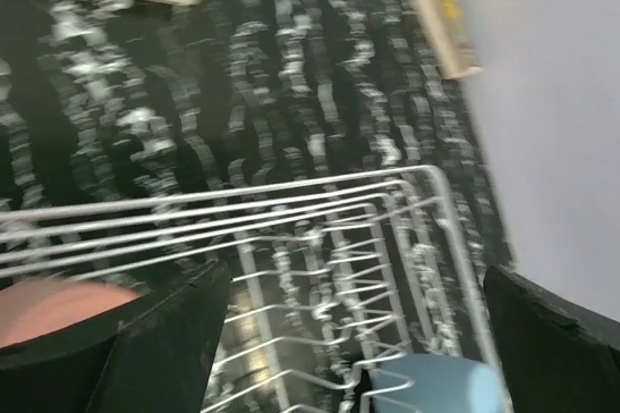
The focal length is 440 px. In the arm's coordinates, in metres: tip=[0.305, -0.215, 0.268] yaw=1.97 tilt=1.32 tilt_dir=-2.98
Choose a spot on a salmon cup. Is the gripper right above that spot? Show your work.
Salmon cup: pixel (54, 304)
Spot straight below the gripper: (125, 330)
Offset right in the image ≈ -0.069 m
Offset up in the image ≈ -0.008 m, ignoring height (the point only appears above the landing spot because of the viewpoint)
Image right, in the arm's axes = (cos(yaw), sin(yaw)) = (cos(1.97), sin(1.97)) = (-0.389, 0.921)
Image up, in the arm's axes = (-sin(yaw), cos(yaw)) = (-0.921, -0.389)
Move = offset right × image right + offset up × image up = -0.069 × (-0.389, 0.921) + (-0.008) × (-0.921, -0.389) = (0.034, -0.060) m
New position = tip + move = (0.305, -0.215) + (0.034, -0.060) = (0.339, -0.275) m
Length of the move = √(0.034² + (-0.060)²) = 0.069 m
Lined up (within 0.02 m)? 0.069 ≥ 0.02, so no
